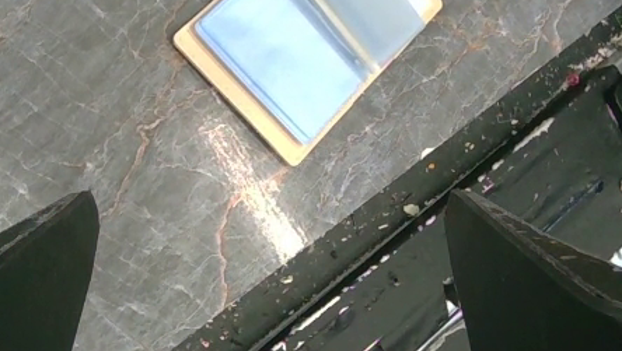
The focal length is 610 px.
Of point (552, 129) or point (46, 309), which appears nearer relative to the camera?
point (46, 309)

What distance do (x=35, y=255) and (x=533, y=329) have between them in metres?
0.087

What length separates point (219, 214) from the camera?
34.9 centimetres

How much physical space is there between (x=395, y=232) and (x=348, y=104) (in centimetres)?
9.2

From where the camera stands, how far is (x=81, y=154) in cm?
31.9

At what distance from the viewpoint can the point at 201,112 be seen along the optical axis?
345mm

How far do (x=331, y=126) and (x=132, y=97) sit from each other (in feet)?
0.390

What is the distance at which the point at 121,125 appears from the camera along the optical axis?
0.328 m

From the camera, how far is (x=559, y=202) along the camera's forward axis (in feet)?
1.459

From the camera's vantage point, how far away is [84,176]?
0.320 m

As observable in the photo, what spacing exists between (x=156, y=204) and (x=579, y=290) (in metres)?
0.275

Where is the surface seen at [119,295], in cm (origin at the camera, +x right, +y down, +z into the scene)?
(-10.3, 6.4, 32.6)

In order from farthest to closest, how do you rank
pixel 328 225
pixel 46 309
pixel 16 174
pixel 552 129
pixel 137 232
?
pixel 552 129 → pixel 328 225 → pixel 137 232 → pixel 16 174 → pixel 46 309

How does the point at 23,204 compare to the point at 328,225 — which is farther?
the point at 328,225

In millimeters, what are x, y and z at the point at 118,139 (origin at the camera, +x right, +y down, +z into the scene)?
(-106, -20, 327)

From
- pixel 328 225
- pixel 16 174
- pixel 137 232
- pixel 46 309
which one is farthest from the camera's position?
pixel 328 225

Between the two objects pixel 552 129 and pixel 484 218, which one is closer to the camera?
pixel 484 218

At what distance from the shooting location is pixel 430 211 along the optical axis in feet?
1.341

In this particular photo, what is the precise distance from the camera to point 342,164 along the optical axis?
380mm

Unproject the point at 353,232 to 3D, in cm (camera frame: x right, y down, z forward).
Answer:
(2.6, 3.5, 38.6)

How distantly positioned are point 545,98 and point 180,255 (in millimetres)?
293

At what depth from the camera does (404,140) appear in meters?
0.398

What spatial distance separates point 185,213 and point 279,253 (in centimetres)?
6.1
